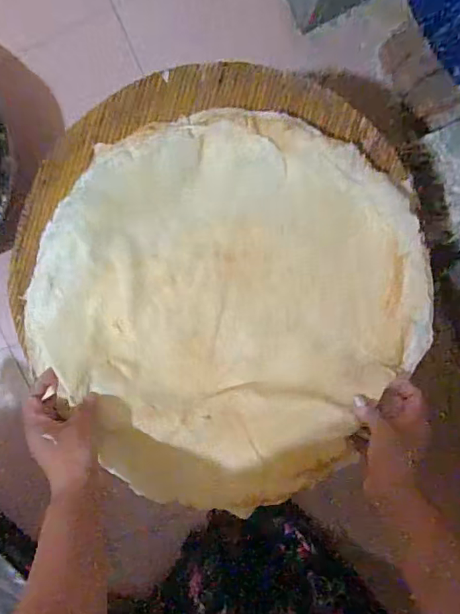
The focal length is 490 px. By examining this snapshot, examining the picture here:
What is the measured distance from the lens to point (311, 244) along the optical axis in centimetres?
59.0

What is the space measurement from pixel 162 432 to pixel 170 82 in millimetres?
392

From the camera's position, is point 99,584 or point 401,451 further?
point 401,451

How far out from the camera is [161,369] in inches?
22.28

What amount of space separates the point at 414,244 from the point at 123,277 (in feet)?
1.057

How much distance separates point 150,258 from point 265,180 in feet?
0.493

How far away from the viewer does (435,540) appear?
1.725 ft

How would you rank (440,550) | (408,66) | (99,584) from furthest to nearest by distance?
(408,66) → (440,550) → (99,584)

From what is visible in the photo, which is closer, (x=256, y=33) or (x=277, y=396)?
(x=277, y=396)

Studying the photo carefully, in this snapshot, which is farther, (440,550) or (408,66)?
(408,66)

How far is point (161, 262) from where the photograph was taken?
1.875ft

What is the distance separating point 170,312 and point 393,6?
2.573 feet

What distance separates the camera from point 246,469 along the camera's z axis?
573 millimetres

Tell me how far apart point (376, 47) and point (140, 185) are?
2.401 ft

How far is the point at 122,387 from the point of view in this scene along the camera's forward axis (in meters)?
0.551

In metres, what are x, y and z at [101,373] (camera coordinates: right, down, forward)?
(-0.148, 0.077, 0.547)

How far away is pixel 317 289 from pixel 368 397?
0.136 metres

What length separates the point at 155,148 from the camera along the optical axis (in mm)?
540

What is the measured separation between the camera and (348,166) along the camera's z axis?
1.897 feet

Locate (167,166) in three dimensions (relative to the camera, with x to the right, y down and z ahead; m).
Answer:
(-0.070, -0.143, 0.551)

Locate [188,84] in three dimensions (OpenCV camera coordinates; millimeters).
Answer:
(-52, -242, 602)

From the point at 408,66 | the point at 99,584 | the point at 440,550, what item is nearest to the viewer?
the point at 99,584

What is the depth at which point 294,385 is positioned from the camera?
57.3 cm
